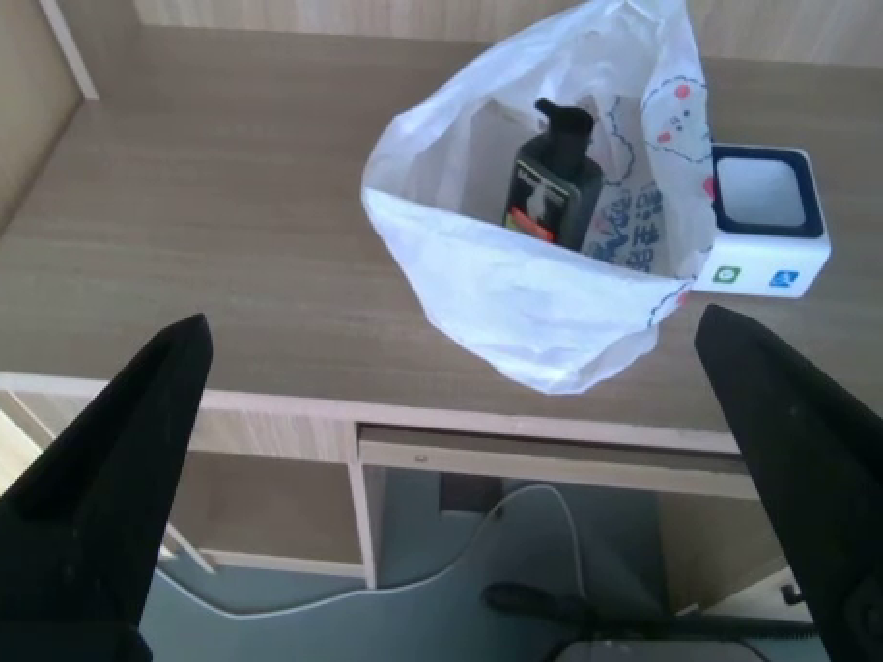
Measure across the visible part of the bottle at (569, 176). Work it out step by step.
Real size ≈ 6.3 cm
Edges: (517, 159), (600, 186)
Apparent size = √((600 - 517)² + (186 - 159)²) = 87 px
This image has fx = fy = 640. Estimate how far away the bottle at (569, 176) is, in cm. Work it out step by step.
Distance from the camera = focal length × real size / apparent size = 640 × 6.3 / 87 = 46.3 cm
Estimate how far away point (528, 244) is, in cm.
40.8
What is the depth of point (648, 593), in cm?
107.7
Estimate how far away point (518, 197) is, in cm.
49.6
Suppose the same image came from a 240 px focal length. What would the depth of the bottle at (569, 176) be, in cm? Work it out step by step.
Distance from the camera = focal length × real size / apparent size = 240 × 6.3 / 87 = 17.4 cm
